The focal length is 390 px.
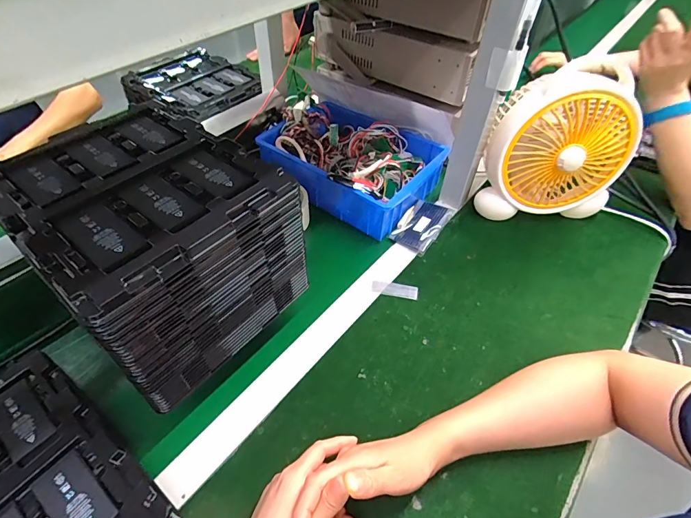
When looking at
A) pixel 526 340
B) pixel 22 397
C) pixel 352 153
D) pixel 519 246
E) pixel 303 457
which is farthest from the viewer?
pixel 352 153

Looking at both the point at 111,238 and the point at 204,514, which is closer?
the point at 111,238

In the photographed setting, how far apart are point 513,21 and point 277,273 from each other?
16.24 inches

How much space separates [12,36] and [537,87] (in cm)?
60.7

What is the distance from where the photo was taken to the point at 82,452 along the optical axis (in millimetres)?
391

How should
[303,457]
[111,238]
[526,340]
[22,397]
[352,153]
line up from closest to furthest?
[111,238] → [303,457] → [22,397] → [526,340] → [352,153]

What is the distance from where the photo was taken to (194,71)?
0.92 m

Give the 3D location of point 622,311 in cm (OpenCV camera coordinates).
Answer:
(38.4, 7.3, 55.7)

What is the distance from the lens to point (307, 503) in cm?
32.5

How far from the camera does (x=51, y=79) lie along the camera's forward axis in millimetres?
164

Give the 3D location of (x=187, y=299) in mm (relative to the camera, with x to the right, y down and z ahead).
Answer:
(-140, 35, 342)

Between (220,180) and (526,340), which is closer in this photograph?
(220,180)

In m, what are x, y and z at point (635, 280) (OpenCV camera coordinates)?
(0.431, 0.031, 0.596)

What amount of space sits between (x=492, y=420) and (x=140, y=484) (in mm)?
347

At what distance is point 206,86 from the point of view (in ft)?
2.86

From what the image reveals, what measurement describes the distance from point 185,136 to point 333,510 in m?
0.40

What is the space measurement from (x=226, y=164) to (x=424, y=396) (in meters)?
0.35

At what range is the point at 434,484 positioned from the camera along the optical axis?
1.354 ft

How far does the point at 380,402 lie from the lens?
1.529ft

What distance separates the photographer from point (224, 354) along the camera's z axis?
42.1 centimetres

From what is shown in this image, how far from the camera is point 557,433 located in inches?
16.04

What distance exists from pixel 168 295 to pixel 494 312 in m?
0.43

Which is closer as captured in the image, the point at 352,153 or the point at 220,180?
the point at 220,180
